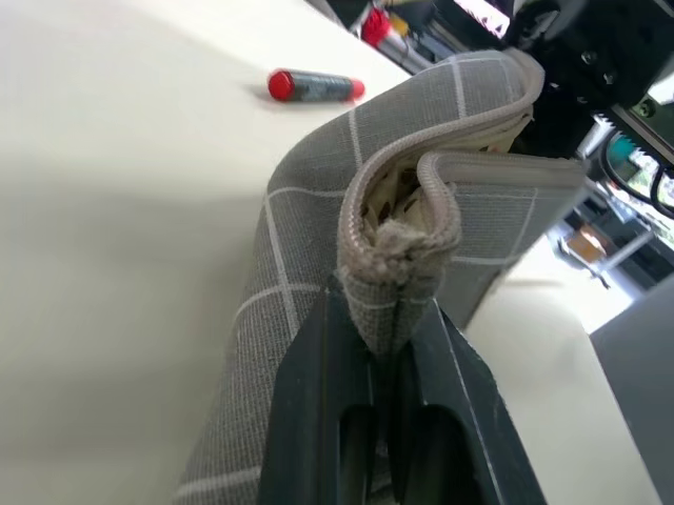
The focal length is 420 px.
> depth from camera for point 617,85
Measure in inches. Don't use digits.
five inches
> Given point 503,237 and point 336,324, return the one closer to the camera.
point 336,324
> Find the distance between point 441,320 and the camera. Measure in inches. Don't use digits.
three inches
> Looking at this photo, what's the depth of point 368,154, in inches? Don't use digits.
five inches
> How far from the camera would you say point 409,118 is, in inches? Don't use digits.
five inches
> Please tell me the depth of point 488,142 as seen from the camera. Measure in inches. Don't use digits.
four inches
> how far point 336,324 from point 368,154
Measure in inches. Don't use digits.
three inches
